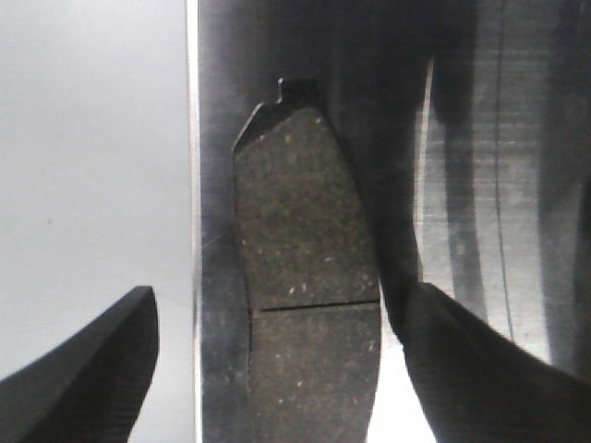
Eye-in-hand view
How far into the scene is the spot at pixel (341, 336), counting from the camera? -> 12.3 cm
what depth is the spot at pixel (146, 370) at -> 10.7 cm
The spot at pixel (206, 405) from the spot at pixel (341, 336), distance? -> 4.6 cm
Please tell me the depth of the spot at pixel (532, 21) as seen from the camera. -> 12.0 cm
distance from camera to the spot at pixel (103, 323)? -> 9.4 cm
